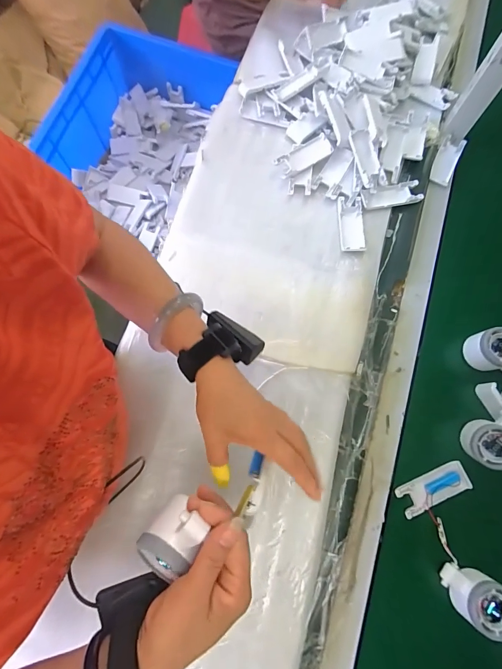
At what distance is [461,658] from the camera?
34.40 inches

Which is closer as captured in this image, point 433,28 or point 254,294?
point 254,294

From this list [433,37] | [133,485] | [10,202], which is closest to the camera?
[10,202]

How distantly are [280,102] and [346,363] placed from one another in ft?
1.652

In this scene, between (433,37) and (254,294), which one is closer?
(254,294)

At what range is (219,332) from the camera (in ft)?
1.102

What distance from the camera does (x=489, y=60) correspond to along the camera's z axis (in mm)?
538

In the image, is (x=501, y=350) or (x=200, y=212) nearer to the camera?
(x=501, y=350)

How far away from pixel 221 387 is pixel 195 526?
119mm

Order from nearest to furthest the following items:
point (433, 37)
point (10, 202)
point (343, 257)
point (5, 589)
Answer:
point (10, 202)
point (5, 589)
point (343, 257)
point (433, 37)

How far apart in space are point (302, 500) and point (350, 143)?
0.594m

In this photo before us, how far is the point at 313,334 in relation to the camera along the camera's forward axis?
52.0cm

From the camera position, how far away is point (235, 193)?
596mm

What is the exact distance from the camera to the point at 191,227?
566 millimetres

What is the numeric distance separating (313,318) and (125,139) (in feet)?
2.423

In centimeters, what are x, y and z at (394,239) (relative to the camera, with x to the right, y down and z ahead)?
(24.8, -16.4, 57.9)

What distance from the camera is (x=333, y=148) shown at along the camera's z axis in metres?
0.605

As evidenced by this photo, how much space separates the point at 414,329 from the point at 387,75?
0.495 metres

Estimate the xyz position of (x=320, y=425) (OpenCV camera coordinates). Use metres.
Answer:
(0.103, 0.135, 0.495)

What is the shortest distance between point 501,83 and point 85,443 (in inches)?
30.98

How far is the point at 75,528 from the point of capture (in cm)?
26.2

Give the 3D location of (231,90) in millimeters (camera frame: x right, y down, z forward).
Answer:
(-38, -482, 661)

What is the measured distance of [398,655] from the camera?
925mm
